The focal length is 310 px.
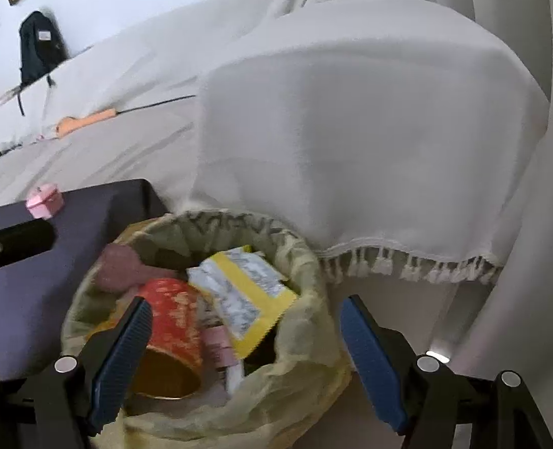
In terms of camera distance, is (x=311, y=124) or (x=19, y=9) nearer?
(x=311, y=124)

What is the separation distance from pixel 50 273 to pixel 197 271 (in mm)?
182

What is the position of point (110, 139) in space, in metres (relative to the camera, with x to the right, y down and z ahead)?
(-0.424, -0.221, 0.712)

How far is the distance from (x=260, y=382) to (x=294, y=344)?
0.032m

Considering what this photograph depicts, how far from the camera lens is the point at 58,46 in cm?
105.2

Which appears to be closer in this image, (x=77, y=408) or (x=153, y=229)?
(x=77, y=408)

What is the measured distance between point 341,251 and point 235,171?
0.128 m

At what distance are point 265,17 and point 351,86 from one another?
665 mm

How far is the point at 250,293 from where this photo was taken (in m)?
0.243

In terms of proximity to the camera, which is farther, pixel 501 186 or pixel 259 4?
pixel 259 4

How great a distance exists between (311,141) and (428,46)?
0.404 ft

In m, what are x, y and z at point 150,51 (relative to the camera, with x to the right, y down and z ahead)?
(-0.388, -0.553, 0.835)

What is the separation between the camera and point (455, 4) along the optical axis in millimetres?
287

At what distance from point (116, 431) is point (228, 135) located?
0.818 ft

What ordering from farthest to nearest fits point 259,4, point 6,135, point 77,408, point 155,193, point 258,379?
point 6,135, point 259,4, point 155,193, point 258,379, point 77,408

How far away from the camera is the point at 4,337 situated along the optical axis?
21.7cm

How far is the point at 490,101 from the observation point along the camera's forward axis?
0.183 meters

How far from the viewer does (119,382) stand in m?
0.077

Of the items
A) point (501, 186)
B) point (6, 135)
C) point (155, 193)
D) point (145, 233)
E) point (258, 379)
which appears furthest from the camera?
point (6, 135)

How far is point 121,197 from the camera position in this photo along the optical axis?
1.295 ft

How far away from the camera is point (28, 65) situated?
1015mm

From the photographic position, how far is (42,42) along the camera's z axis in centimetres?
97.7

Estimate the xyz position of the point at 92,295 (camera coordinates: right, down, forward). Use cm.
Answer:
(-17.3, 6.9, 25.7)
